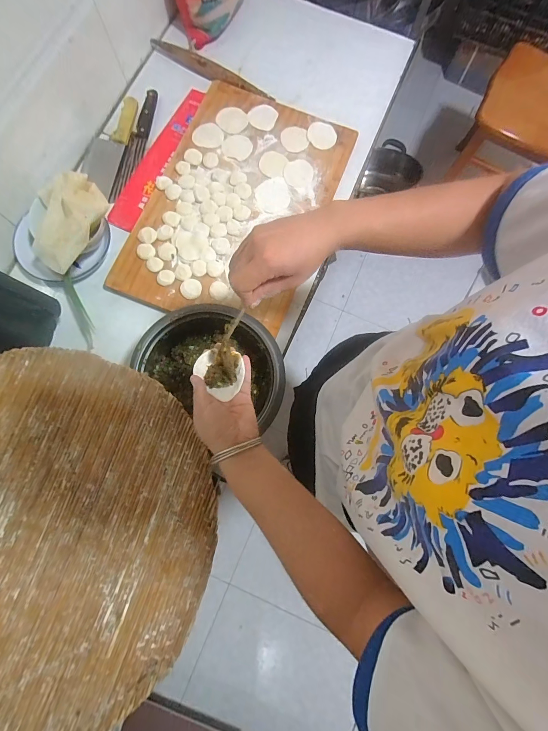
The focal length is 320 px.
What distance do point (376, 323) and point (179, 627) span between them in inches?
51.25

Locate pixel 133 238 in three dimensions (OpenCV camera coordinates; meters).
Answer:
(-0.300, -0.270, 0.677)

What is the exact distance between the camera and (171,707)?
3.492 ft

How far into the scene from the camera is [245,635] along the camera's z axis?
1231mm

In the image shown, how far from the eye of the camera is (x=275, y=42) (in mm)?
833

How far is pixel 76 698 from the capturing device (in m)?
0.383

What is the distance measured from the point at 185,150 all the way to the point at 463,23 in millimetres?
1759

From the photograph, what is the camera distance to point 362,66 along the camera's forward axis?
32.46 inches

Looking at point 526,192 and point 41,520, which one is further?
point 41,520

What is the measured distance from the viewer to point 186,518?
1.399ft

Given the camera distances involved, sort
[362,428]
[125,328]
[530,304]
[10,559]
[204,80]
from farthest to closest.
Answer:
[204,80] → [125,328] → [10,559] → [362,428] → [530,304]

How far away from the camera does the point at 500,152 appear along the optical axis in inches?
48.57

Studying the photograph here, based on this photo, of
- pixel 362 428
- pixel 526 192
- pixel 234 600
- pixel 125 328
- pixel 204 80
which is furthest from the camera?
pixel 234 600

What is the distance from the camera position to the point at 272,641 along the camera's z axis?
1.267m

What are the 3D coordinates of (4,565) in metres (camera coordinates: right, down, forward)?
(-0.350, 0.260, 0.413)

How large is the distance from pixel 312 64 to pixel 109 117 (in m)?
0.537

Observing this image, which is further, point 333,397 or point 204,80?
point 204,80

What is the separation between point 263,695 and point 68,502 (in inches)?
52.09

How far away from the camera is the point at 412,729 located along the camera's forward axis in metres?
0.199

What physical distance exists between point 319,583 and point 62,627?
0.342 metres

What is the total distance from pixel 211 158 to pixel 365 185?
1013 mm

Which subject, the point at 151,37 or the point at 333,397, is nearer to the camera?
the point at 333,397

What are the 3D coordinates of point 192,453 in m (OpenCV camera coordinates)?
(-0.115, 0.123, 0.445)
